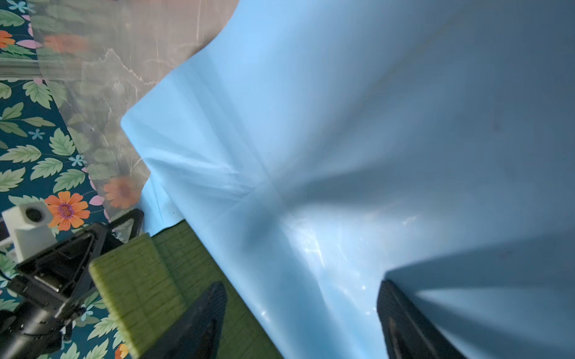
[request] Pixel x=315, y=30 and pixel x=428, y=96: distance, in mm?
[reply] 46mm
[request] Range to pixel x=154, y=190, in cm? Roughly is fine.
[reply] 27cm
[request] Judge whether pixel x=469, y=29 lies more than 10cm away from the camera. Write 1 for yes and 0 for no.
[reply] 0
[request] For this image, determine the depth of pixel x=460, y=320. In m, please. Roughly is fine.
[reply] 0.07m
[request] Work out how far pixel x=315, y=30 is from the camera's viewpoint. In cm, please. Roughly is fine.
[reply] 7cm
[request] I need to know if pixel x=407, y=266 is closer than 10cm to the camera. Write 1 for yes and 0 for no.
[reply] 1
